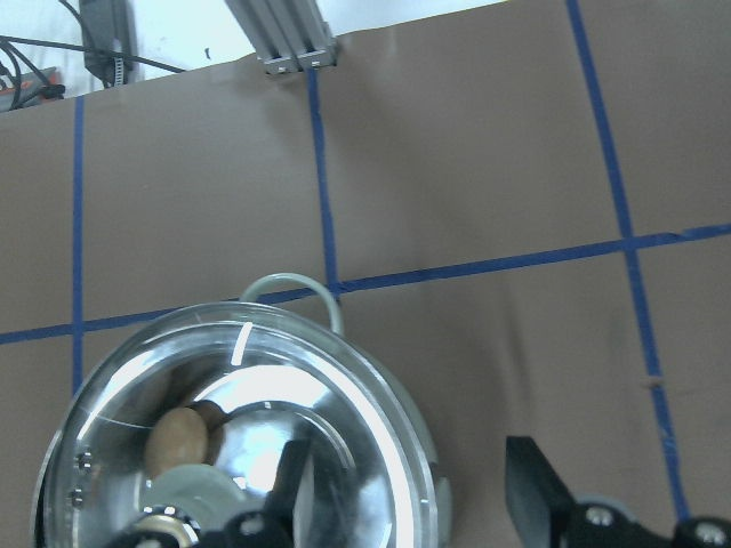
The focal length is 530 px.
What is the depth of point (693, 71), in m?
0.429
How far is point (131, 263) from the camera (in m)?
0.486
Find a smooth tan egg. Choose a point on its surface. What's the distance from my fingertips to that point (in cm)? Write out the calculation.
Where the fingertips would meet: pixel (408, 469), depth ~ 16.0 cm
Smooth tan egg: pixel (178, 436), depth ~ 37.5 cm
Forward = object depth - fingertip depth = 37.5 - 16.0 = 21.5 cm
Right of the fingertips ~ -14.9 cm
Down from the fingertips ~ 5.8 cm
Straight-line distance = sqrt(forward**2 + right**2 + down**2) = sqrt(21.5**2 + (-14.9)**2 + 5.8**2) = 26.8 cm
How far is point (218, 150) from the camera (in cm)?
49.1
